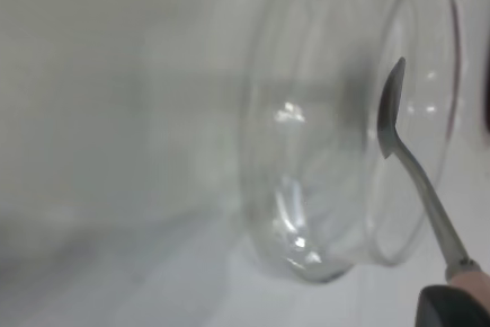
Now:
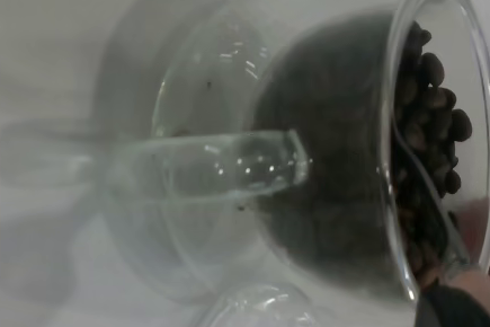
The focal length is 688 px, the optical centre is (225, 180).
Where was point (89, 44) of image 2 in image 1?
out of view
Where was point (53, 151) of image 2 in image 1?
out of view
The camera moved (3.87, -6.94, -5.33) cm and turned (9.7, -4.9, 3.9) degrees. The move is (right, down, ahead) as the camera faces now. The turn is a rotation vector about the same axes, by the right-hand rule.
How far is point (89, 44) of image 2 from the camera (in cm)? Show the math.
Match in image 1: out of view, so can't triangulate
Depth by eye: about 18.8 cm
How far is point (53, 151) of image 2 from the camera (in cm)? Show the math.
Match in image 1: out of view, so can't triangulate
Depth by eye: about 17.9 cm
